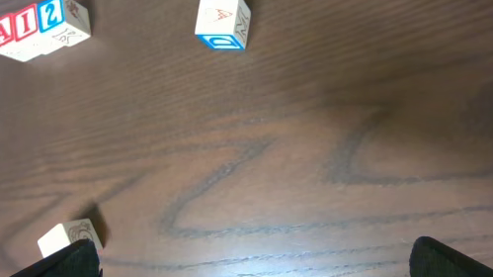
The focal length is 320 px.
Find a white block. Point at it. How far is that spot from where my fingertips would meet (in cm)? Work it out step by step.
Where the fingertips would meet: pixel (249, 263), depth ≈ 9.5 cm
White block: pixel (223, 20), depth ≈ 22.3 cm
Forward = object depth - fingertip depth = 22.3 - 9.5 = 12.8 cm
Right of the fingertips ≈ -1.8 cm
Down from the fingertips ≈ -12.2 cm
Total distance = sqrt(forward^2 + right^2 + down^2) = sqrt(12.8^2 + (-1.8)^2 + (-12.2)^2) = 17.8 cm
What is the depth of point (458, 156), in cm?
19.5
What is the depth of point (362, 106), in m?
0.216
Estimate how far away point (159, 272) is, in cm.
25.3
